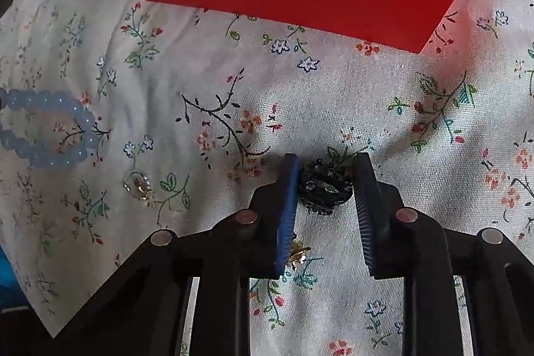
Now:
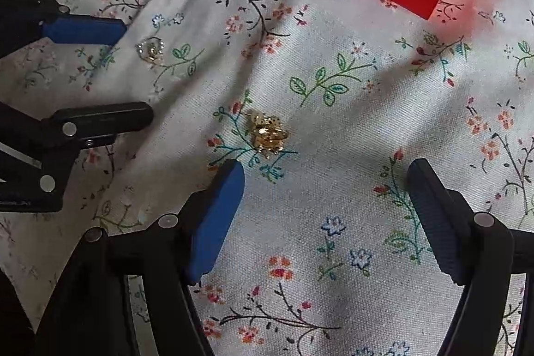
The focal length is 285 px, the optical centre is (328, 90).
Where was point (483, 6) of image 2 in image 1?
[479, 9]
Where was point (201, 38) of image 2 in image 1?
[180, 164]
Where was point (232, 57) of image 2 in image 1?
[221, 183]
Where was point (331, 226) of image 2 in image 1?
[373, 308]
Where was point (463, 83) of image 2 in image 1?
[474, 134]
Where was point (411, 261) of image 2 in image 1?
hidden
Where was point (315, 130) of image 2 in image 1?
[331, 237]
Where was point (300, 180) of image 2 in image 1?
[333, 283]
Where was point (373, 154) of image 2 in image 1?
hidden
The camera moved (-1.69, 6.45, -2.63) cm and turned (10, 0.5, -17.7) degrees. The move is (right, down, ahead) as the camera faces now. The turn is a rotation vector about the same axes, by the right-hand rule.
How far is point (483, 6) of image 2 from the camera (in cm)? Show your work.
Same point in image 1: (479, 9)
Lens distortion: too large to triangulate
Depth ≈ 17.0 cm
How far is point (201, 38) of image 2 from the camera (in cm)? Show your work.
Same point in image 1: (180, 164)
Lens distortion: too large to triangulate
Depth ≈ 14.7 cm
